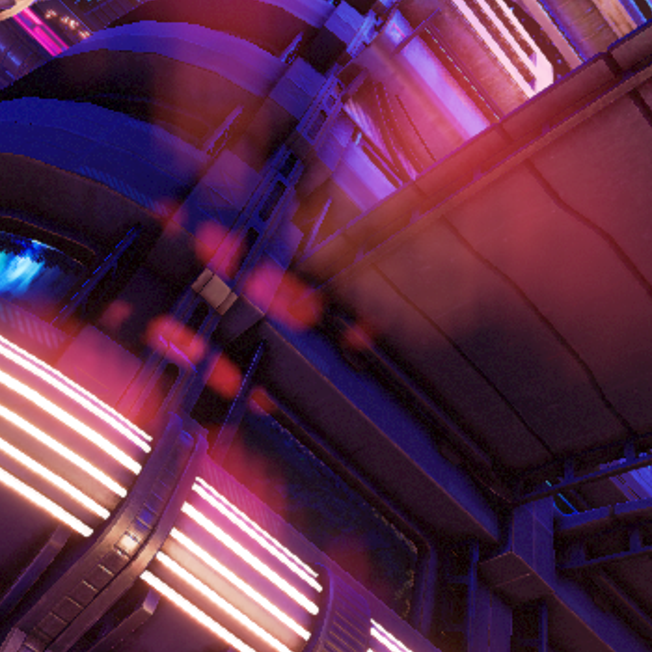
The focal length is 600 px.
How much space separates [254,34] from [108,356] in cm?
773

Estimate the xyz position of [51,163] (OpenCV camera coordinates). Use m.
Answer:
(-2.66, -1.58, 5.37)

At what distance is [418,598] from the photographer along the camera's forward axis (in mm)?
7012

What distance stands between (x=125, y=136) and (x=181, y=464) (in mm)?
3957

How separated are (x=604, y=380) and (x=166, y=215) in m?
4.79

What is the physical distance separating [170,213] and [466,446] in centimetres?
436

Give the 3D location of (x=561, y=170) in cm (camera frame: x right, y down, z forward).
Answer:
(190, -131, 541)

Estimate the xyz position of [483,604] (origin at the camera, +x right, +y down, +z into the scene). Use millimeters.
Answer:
(1778, 3298, 7536)

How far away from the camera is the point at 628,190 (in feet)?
17.8

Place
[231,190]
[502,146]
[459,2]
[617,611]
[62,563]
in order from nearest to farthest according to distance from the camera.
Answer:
[62,563], [502,146], [231,190], [617,611], [459,2]

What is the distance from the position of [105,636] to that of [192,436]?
1277 millimetres

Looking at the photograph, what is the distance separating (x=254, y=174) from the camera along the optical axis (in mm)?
6501

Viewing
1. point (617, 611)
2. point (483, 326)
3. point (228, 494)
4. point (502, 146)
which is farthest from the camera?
point (617, 611)

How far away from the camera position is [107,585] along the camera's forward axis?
3152 mm

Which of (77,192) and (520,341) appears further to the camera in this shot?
(520,341)

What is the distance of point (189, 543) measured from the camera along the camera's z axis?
3430mm

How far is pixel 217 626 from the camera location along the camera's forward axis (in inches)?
140

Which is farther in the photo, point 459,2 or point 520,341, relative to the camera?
point 459,2

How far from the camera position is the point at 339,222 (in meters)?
8.55

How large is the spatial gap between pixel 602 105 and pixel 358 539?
15.7ft

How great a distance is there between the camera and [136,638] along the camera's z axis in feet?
12.0

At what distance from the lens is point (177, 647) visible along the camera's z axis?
12.1 ft

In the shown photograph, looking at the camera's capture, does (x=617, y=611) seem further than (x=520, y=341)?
Yes
